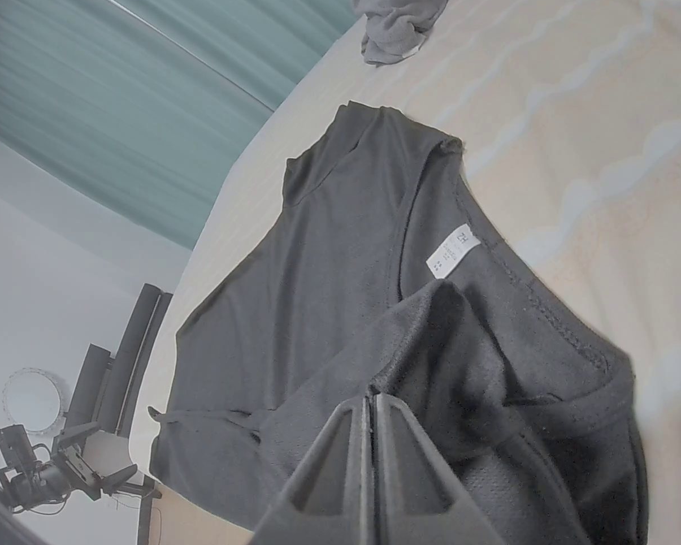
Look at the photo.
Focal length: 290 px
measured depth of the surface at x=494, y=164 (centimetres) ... 15.0
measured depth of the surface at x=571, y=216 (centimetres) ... 10.4
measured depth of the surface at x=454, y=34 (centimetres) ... 25.2
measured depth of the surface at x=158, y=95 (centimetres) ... 144.8
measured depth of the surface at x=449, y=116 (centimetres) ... 19.9
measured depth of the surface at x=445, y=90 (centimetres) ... 21.9
